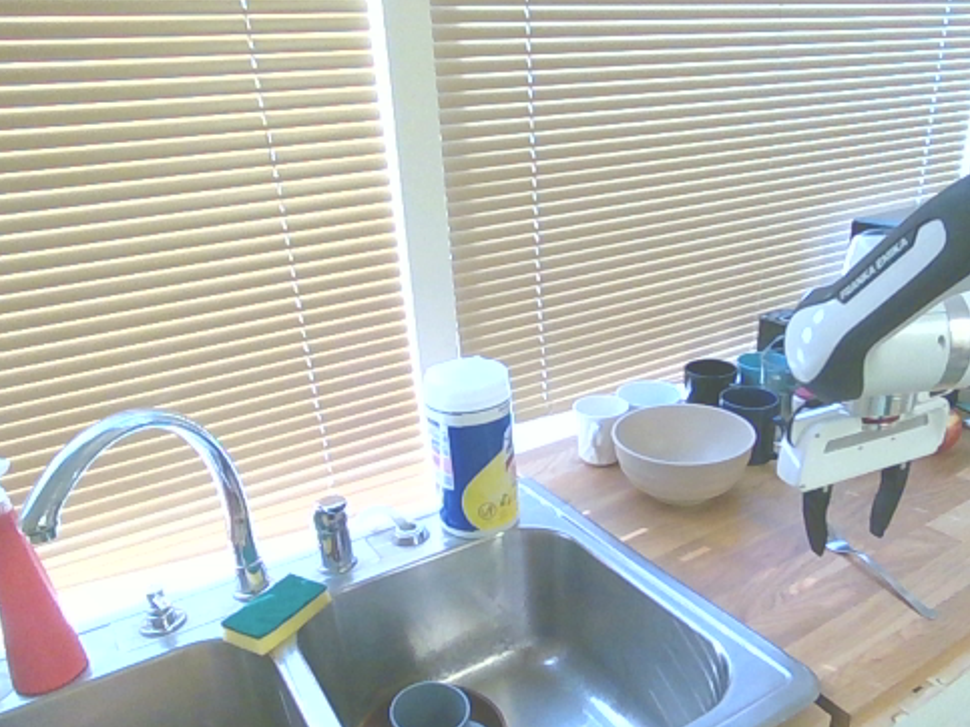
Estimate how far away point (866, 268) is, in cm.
59.1
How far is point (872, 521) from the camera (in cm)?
89.4
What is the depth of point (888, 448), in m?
0.822
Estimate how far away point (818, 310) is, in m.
0.650
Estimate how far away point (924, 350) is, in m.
0.642
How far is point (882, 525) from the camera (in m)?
0.880
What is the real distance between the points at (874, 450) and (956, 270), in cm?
33.7
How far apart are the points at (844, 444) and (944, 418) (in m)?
0.126
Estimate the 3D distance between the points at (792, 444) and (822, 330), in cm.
17.6
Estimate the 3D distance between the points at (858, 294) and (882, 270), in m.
0.030
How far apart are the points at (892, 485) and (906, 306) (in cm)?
36.1
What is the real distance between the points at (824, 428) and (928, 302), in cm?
24.3
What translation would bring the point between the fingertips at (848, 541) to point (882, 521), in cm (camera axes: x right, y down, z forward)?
3.8, -2.3, -0.1
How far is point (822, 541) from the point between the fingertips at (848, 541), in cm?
5.3
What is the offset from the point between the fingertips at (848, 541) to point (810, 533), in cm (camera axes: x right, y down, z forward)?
-5.1, -1.2, -2.2
